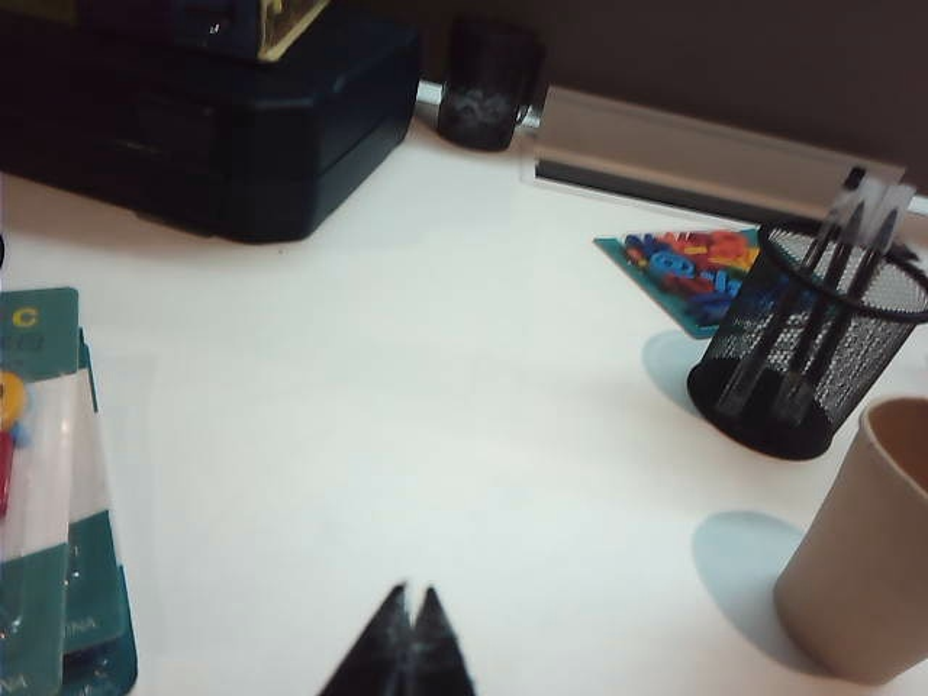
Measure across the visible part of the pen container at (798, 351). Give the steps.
Real size ≈ 11.8 cm
Opposite edges: (757, 450), (856, 249)
Size in the image = √((856 − 757)² + (450 − 249)²) = 224 px
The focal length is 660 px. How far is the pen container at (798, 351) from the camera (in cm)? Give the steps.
Distance = focal length × real size ÷ size in the image = 660 × 11.8 ÷ 224 = 34.8 cm
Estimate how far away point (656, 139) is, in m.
0.653
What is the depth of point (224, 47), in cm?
39.2
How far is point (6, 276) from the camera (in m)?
0.340
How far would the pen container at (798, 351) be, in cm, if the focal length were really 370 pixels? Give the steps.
Distance = focal length × real size ÷ size in the image = 370 × 11.8 ÷ 224 = 19.5 cm
